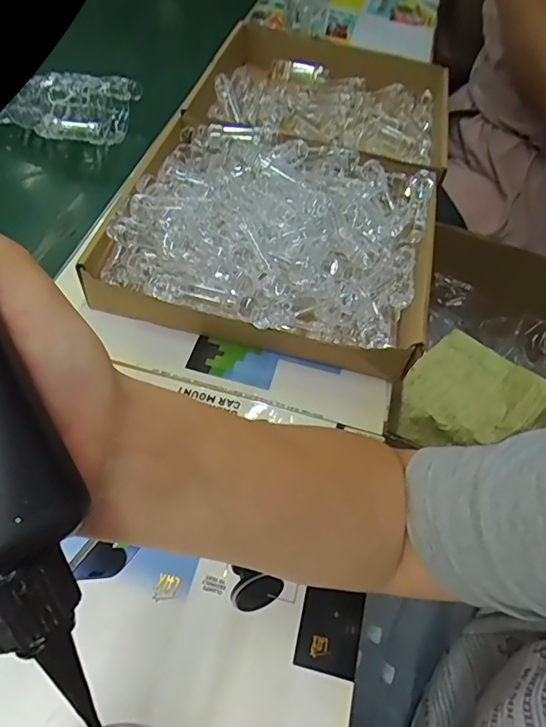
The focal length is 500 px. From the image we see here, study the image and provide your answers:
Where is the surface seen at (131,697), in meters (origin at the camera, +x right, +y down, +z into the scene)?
(-0.084, 0.198, 0.300)

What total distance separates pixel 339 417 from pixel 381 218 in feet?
0.708

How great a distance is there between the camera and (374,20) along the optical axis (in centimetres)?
100.3

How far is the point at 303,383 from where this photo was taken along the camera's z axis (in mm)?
449

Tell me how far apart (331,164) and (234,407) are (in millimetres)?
301

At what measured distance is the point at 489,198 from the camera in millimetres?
833

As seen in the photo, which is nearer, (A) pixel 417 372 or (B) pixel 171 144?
(B) pixel 171 144

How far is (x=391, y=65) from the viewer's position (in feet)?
2.504

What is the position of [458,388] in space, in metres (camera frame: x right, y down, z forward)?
(0.246, 0.034, 0.669)

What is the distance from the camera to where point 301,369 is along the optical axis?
45.6 cm

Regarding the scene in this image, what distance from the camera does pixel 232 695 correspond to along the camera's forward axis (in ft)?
1.020

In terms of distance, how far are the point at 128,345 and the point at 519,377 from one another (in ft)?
1.542

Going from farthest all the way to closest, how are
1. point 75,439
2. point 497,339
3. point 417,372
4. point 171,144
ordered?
point 497,339, point 417,372, point 171,144, point 75,439

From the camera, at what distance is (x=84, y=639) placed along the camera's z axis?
0.308 metres

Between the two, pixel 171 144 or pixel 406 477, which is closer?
pixel 406 477

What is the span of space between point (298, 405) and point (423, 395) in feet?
0.986

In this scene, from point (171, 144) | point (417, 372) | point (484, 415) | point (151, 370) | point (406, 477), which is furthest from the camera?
point (417, 372)

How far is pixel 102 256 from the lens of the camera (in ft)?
1.482

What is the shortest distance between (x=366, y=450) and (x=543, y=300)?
1.891 ft

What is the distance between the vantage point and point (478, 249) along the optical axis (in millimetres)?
739

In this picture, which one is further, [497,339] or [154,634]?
[497,339]

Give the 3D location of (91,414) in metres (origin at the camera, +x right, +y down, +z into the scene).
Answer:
(-0.055, 0.015, 0.152)

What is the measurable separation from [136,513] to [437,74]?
31.63 inches
